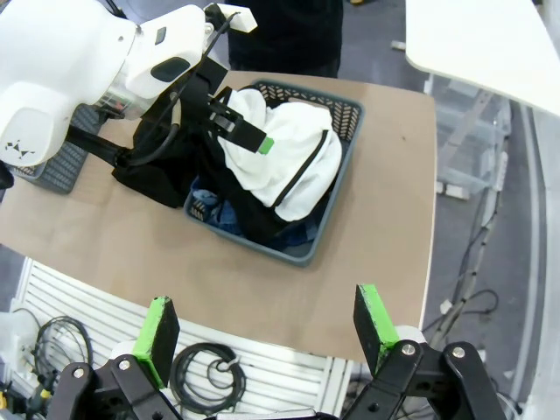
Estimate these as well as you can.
How far into the scene is the spot at pixel (549, 274), counting from the camera in millimeters? 1191
What is the depth value of the spot at pixel (441, 109) in millimeters? 1501
what depth is the spot at pixel (265, 374) at
Measure in millimeters. 653
For the spot at pixel (211, 360) and the spot at pixel (489, 241), whose distance to the camera is larger? spot at pixel (489, 241)
What is the true 3D distance from the spot at pixel (345, 213) to the spot at pixel (549, 274) in millimeters? 1419
Which of the spot at pixel (515, 360) and the spot at pixel (345, 213) is at the greater distance from the camera? spot at pixel (515, 360)
What's the distance between the spot at pixel (265, 374) and the spot at pixel (489, 241) in millimeters? 1342
Please give distance of the spot at pixel (211, 360) from the spot at pixel (515, 360). Measure in millimeters. 1484
